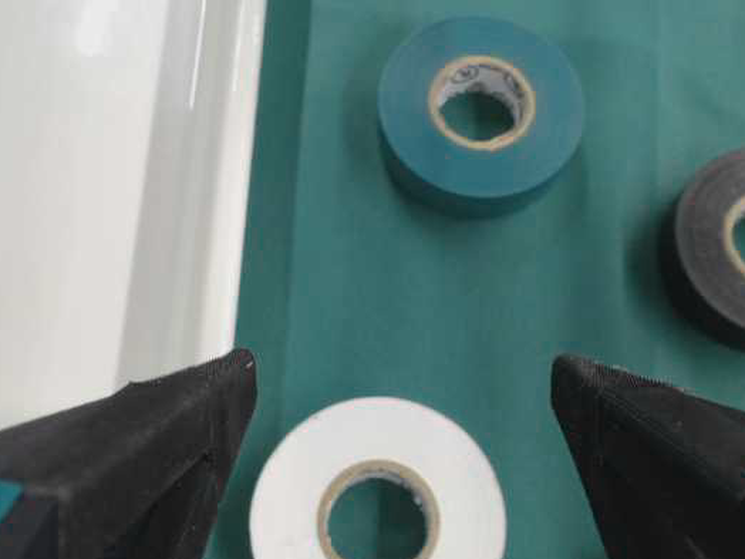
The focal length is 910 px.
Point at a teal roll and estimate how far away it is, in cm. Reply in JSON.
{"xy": [464, 177], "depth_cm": 30.6}
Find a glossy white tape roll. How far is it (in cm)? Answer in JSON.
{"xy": [360, 440], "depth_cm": 27.4}
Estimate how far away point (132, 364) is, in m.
0.29
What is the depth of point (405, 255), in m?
0.31
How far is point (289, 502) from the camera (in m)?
0.27
